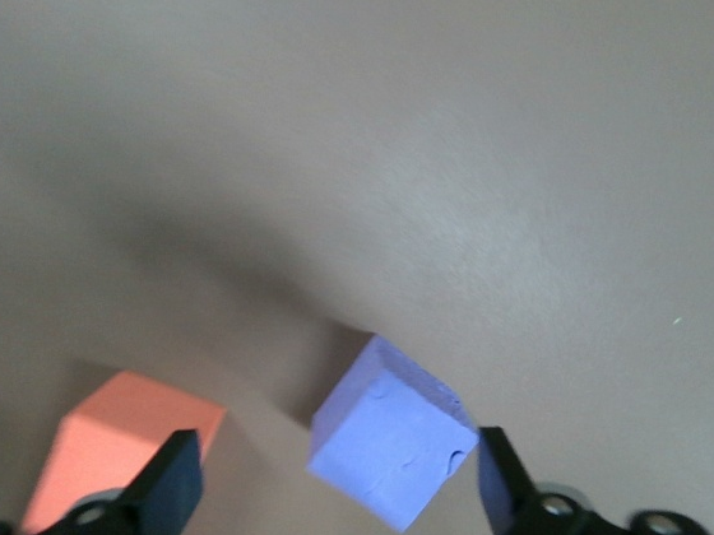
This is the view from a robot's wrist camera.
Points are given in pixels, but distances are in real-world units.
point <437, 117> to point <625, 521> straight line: 26.8 cm.
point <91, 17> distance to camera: 25.4 cm.
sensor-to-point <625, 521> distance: 29.7 cm.
